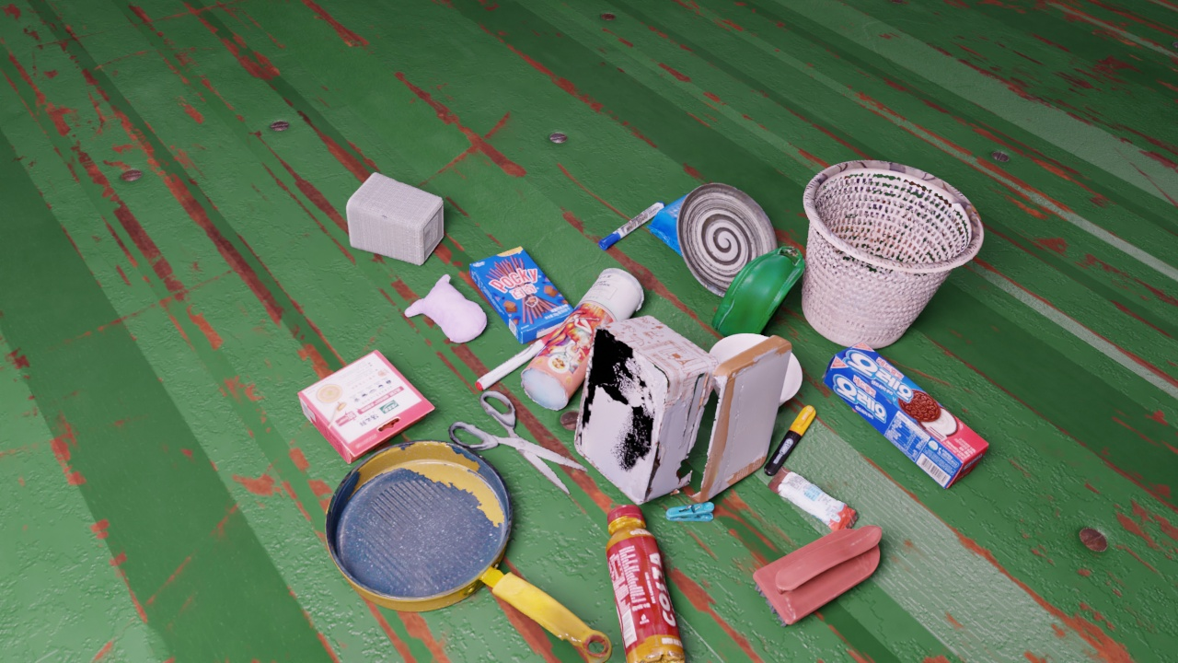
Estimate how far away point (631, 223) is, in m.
1.306
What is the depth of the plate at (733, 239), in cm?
124.1
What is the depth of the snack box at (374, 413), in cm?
101.7
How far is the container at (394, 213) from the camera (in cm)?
123.3
